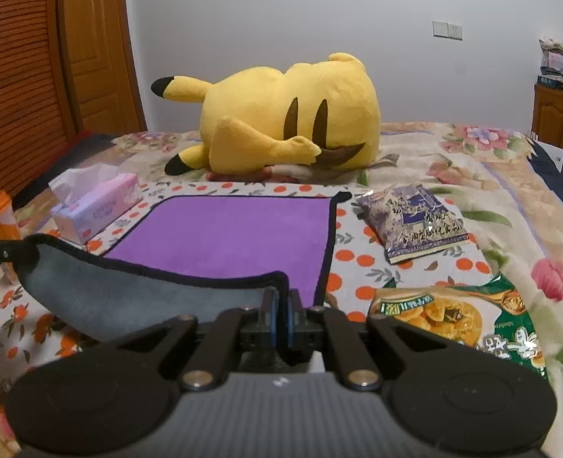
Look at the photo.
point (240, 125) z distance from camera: 0.458 metres.
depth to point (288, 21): 1.258 metres.
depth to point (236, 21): 1.317 metres.
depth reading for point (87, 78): 1.232 metres.
